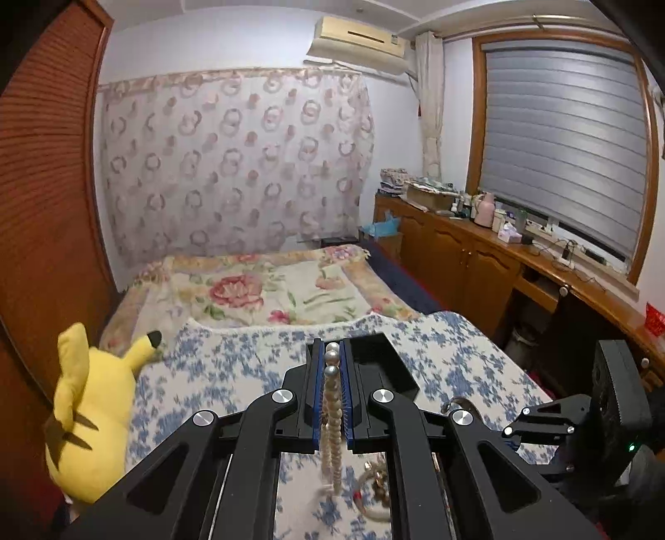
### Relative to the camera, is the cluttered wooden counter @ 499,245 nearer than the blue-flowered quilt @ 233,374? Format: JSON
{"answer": false}

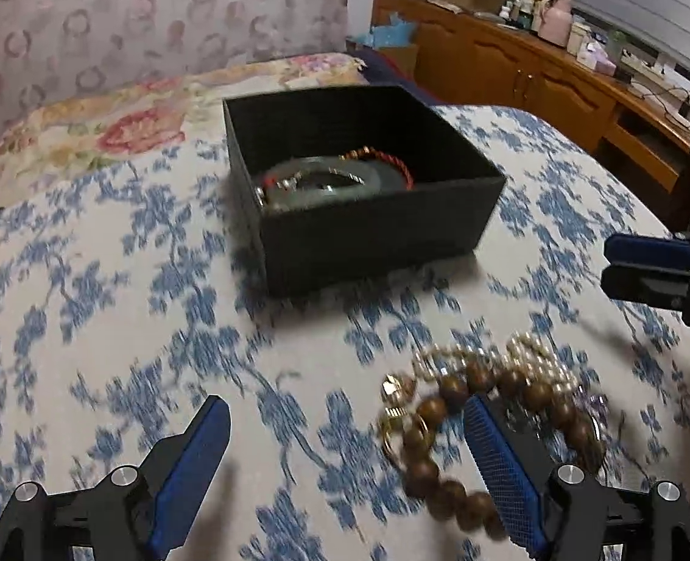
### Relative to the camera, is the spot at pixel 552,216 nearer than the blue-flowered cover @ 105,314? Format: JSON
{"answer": false}

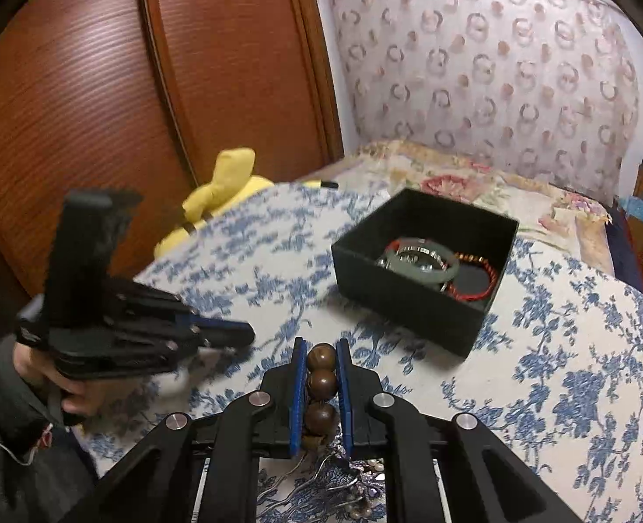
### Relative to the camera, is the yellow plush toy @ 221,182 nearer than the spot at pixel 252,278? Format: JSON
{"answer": false}

